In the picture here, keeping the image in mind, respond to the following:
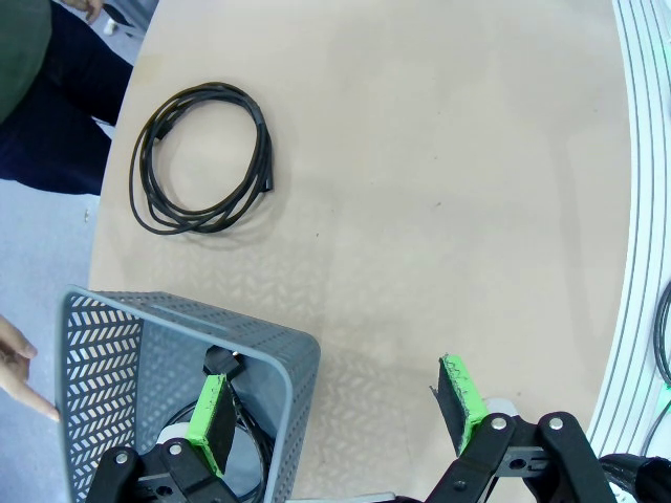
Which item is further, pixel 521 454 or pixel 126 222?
pixel 126 222

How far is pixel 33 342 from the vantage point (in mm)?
1450

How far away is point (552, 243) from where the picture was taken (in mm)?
319

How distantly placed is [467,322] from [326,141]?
217 mm

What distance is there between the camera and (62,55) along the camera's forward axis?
502 mm

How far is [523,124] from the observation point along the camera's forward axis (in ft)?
1.06

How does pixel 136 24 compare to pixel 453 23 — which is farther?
pixel 136 24

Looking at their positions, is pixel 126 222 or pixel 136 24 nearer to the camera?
pixel 126 222

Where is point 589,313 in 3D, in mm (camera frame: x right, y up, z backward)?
(250, -57, -311)

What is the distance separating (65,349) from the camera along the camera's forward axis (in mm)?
273

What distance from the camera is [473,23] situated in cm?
33.2

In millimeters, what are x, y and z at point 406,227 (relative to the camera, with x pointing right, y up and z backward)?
(65, 26, -343)

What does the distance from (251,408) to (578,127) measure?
0.44 metres

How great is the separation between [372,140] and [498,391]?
269 millimetres

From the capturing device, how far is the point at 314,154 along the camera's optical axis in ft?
1.18

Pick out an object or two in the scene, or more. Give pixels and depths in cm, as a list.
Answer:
- plug [222, 364]: 32.9 cm

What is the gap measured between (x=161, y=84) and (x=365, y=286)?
0.34 m

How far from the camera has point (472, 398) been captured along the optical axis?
10.3 cm
